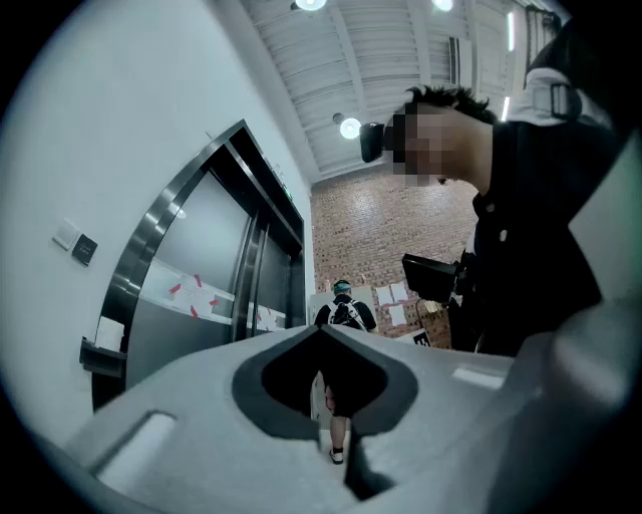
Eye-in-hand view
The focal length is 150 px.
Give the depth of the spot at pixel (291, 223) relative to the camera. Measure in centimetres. The depth is 274.3 cm.
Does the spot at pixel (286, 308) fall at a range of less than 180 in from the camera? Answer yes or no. Yes.
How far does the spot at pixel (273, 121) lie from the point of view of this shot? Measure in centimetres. The spot at pixel (273, 121) sits about 299.3 cm away.
